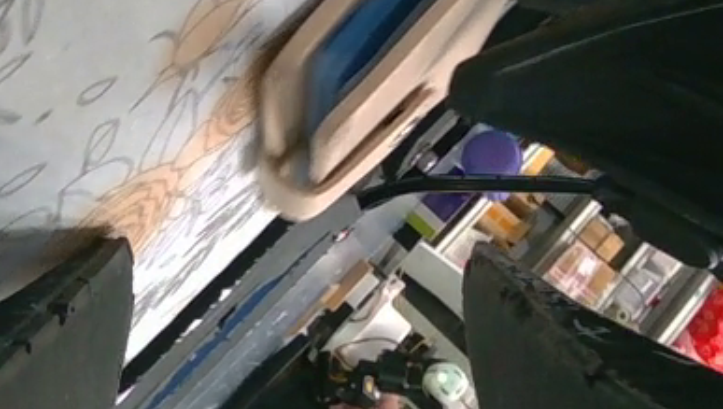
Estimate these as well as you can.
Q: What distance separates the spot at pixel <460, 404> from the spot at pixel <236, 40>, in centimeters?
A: 98.1 cm
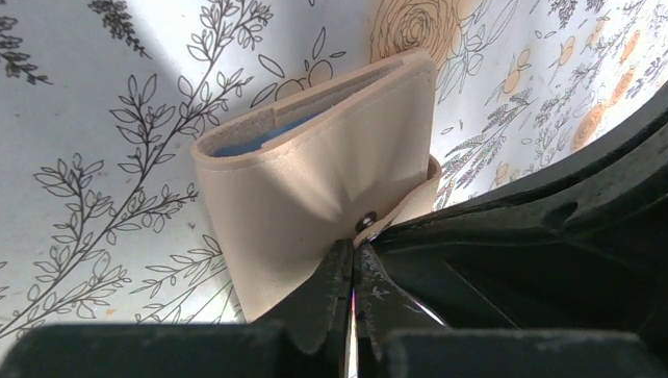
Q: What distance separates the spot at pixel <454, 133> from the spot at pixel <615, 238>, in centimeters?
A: 10.9 cm
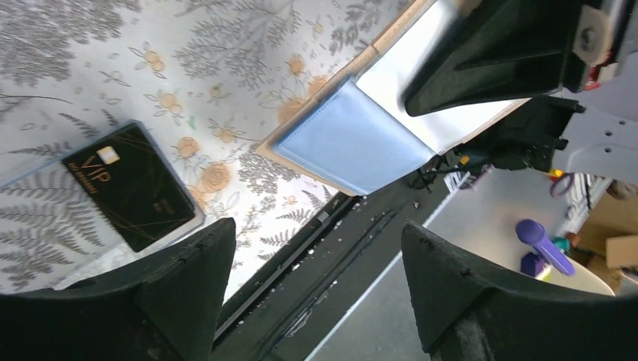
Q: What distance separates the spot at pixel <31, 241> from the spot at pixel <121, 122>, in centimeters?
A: 11.6 cm
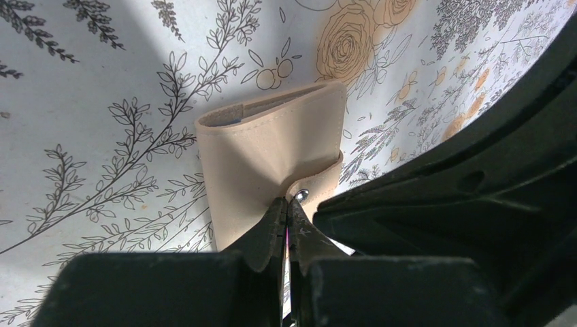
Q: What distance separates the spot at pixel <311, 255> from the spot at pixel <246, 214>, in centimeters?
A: 6.5 cm
